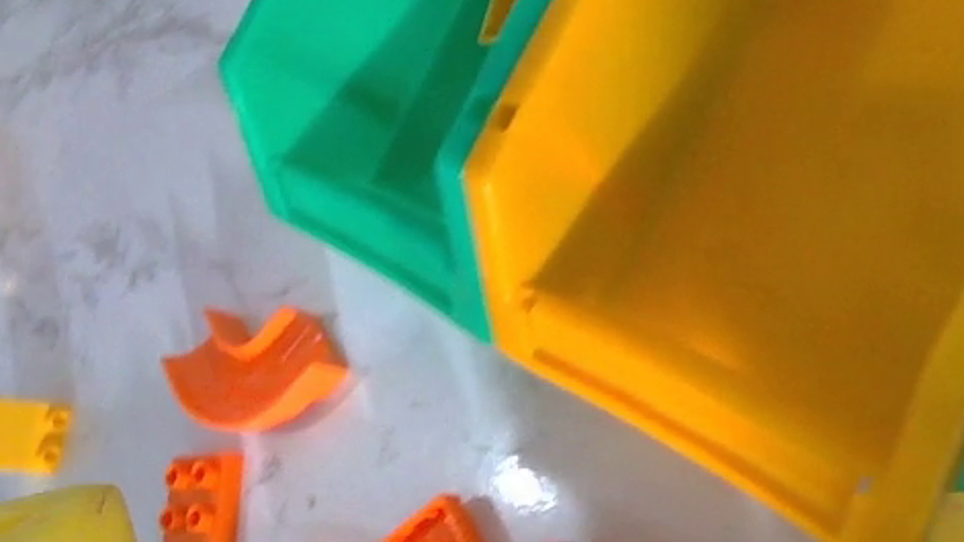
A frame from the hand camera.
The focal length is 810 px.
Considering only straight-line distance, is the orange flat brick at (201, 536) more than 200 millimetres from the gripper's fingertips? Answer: Yes.
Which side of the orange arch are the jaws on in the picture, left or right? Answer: Right.
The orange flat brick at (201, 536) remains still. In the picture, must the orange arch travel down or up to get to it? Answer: Down.
